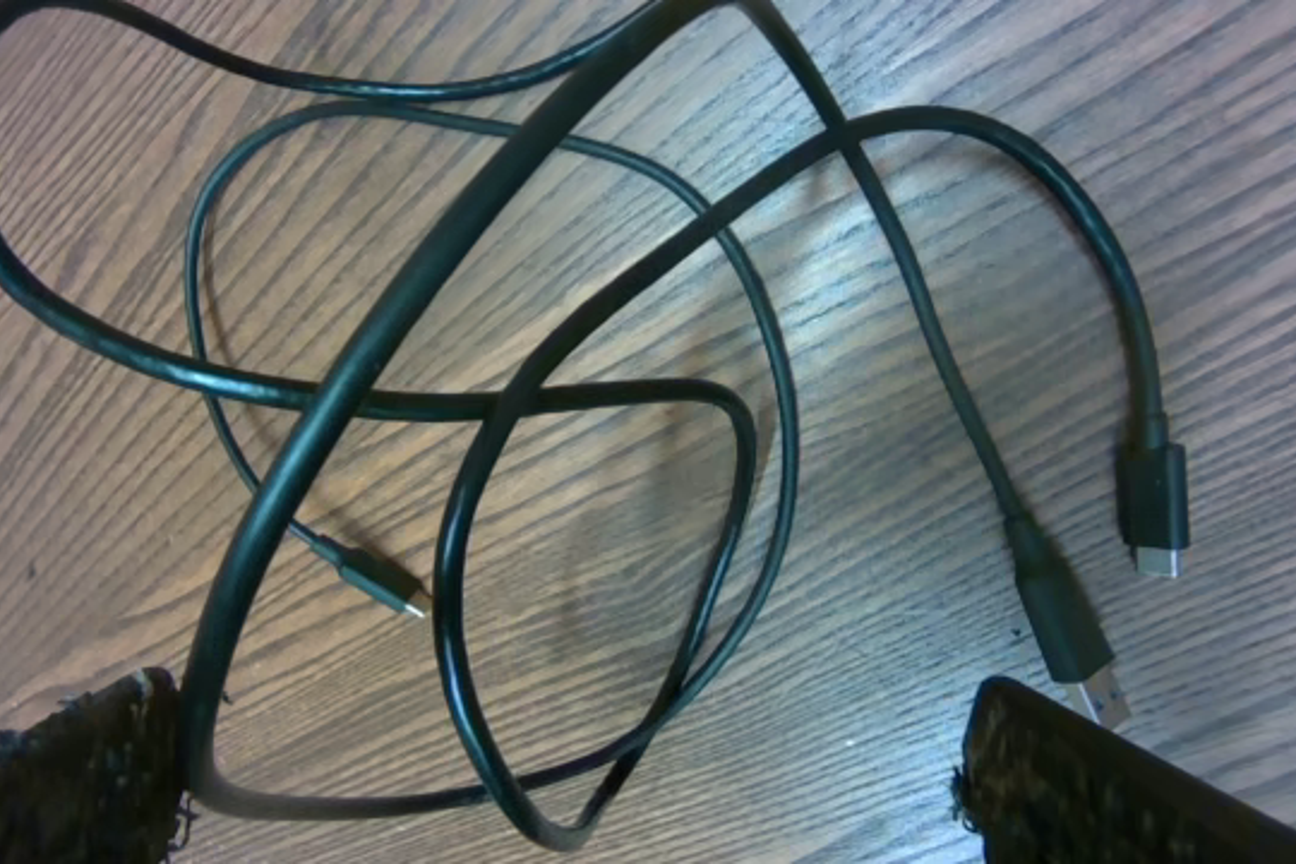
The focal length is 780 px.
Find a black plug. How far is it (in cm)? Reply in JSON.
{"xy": [1064, 622], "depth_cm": 17.7}
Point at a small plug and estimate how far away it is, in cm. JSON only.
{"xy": [366, 572], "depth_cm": 24.3}
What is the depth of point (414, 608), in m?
0.243
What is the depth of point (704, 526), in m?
0.211
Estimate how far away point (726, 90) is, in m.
0.189
